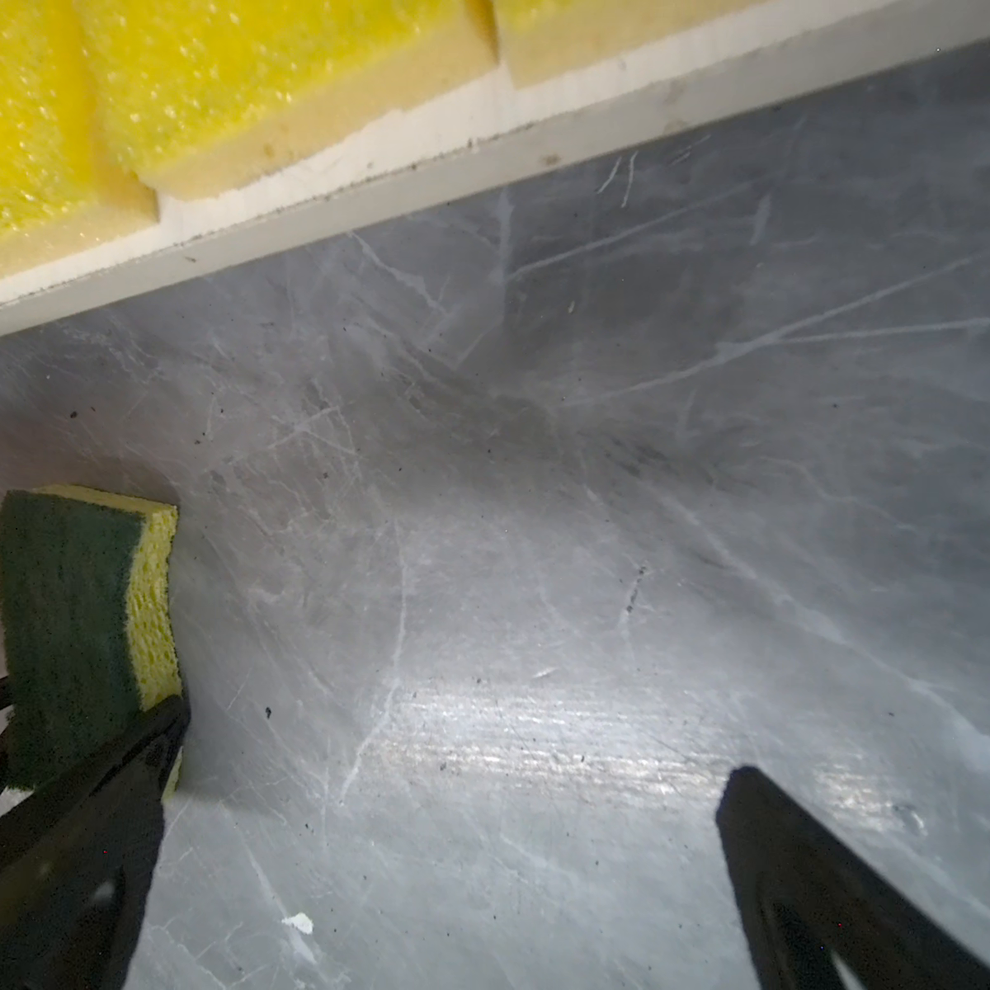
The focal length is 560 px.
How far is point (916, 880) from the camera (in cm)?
13.6
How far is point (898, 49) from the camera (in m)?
0.08
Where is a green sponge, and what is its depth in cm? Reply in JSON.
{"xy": [82, 544], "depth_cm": 19.8}
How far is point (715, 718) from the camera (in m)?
0.15
